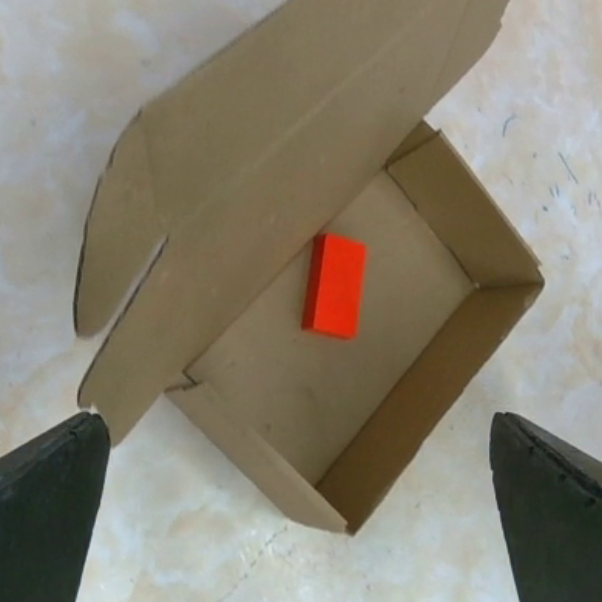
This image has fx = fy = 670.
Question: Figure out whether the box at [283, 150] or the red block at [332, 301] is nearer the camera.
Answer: the box

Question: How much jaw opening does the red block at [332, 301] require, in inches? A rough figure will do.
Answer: approximately 1 in

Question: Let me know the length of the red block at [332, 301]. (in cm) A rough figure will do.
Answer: approximately 5 cm

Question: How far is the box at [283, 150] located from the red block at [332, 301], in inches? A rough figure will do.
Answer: approximately 5 in

